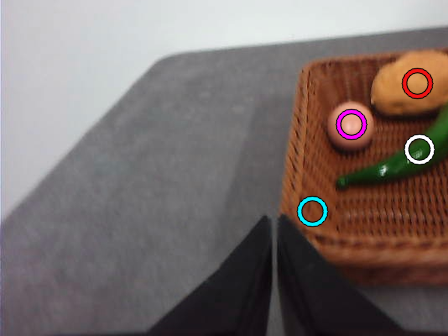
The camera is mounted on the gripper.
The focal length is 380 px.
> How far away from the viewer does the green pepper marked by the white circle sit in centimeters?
It's about 31.0 centimetres away.
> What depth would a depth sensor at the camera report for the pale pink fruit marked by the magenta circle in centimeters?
About 33.9 centimetres.
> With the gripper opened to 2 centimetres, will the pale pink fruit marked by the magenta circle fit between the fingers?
No.
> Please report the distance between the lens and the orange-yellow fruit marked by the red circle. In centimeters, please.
It's roughly 36.1 centimetres from the lens.
